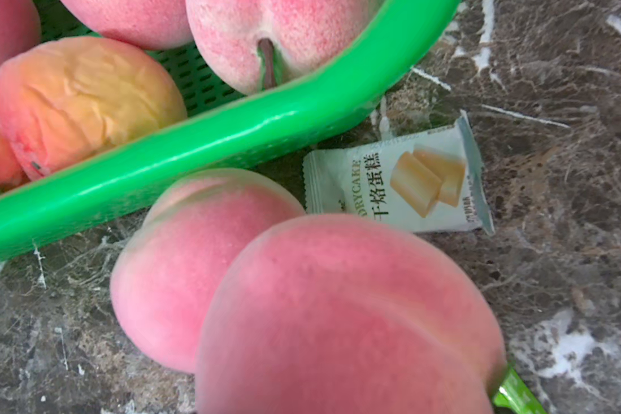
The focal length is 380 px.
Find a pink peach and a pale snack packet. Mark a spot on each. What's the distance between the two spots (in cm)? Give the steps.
Pink peach: pixel (351, 380), depth ≈ 6.7 cm
Pale snack packet: pixel (396, 182), depth ≈ 17.4 cm
Offset in the image plane ≈ 4.5 cm
Depth offset = 17.4 - 6.7 = 10.7 cm
Distance = √(offset in the image plane² + depth offset²) = √(4.5² + 10.7²) = 11.6 cm
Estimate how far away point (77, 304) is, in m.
0.22
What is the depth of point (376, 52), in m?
0.10
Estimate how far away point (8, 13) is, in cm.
18.2
